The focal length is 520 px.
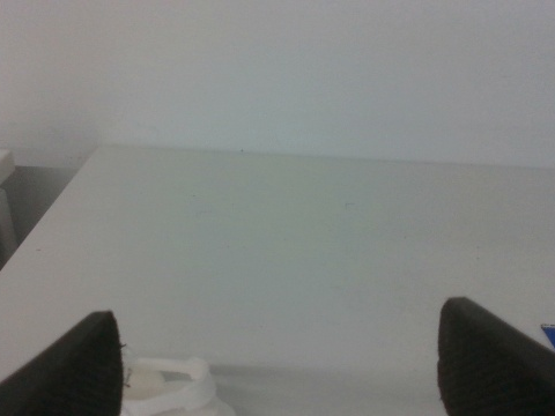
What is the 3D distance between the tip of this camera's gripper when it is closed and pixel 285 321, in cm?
26.5

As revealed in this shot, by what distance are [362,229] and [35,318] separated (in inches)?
11.61

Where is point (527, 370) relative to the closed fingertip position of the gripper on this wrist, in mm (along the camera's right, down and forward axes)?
(39, -5, -34)

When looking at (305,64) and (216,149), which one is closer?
(305,64)

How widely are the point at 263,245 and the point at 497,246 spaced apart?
218 millimetres

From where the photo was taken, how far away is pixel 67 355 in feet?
0.305

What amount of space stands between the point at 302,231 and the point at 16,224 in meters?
0.433

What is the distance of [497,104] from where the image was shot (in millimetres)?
624

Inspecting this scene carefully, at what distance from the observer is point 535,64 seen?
1.969ft

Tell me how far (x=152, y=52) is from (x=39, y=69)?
0.450ft

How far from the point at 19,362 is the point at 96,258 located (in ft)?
0.403

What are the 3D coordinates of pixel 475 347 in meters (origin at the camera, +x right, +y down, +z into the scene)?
(0.038, 0.027, 0.101)

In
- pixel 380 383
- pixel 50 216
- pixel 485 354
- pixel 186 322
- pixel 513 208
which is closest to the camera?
pixel 485 354

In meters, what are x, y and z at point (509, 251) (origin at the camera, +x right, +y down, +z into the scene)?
(0.211, 0.040, 0.484)

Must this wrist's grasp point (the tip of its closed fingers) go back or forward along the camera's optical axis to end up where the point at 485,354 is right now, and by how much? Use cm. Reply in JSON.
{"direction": "back", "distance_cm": 2.2}

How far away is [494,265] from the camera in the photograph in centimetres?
46.3

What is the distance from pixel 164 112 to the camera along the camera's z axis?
0.638m

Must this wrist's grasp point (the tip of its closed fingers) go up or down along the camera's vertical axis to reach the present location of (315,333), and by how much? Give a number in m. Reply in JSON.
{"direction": "down", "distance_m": 0.058}

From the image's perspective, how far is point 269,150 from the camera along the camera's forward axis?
65.8 centimetres

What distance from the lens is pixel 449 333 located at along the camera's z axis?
11.3 centimetres

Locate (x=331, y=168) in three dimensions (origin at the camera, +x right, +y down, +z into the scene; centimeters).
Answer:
(6.5, -4.9, 63.7)

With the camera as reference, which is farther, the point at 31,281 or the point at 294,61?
the point at 294,61

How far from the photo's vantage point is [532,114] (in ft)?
2.064

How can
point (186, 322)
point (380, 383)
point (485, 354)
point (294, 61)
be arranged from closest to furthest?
1. point (485, 354)
2. point (380, 383)
3. point (186, 322)
4. point (294, 61)

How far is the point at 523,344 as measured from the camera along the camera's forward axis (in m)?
0.094

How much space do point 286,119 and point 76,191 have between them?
0.255 meters

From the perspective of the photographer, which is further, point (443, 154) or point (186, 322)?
point (443, 154)
